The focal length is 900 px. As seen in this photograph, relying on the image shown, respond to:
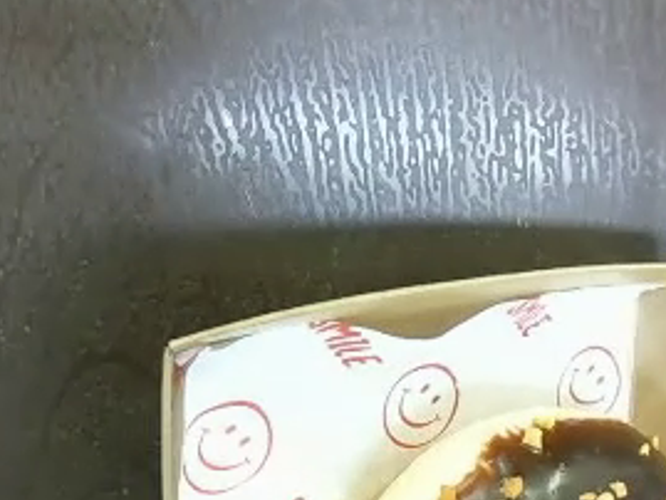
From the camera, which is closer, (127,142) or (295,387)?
(295,387)

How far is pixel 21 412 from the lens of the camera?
0.18 m

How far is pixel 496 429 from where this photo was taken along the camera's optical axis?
6.36 inches

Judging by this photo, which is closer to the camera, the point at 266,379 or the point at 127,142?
the point at 266,379

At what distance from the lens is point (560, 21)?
186 millimetres

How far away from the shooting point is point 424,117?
0.18 metres

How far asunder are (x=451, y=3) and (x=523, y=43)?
0.02 m

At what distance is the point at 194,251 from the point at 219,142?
2.3 centimetres

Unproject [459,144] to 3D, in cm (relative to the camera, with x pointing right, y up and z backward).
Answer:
(2.7, 2.2, -18.7)

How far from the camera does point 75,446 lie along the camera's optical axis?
7.32 inches

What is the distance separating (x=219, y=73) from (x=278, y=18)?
16mm

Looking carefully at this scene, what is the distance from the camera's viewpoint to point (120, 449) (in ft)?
0.61

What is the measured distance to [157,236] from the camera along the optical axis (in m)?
0.18

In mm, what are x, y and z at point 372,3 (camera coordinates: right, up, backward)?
(9, 50, -179)

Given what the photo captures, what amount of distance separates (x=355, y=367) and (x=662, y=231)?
0.294ft

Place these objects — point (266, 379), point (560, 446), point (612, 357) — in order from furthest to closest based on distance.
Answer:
point (612, 357), point (560, 446), point (266, 379)

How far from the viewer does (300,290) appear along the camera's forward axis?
0.19 meters

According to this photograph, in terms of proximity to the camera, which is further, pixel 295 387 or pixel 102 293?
pixel 102 293

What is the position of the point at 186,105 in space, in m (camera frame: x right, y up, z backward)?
(-0.029, 0.029, -0.177)

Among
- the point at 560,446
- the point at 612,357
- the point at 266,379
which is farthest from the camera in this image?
the point at 612,357

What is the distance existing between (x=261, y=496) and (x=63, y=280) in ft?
0.22

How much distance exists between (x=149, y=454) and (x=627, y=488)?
4.00 inches

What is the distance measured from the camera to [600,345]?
0.18 metres
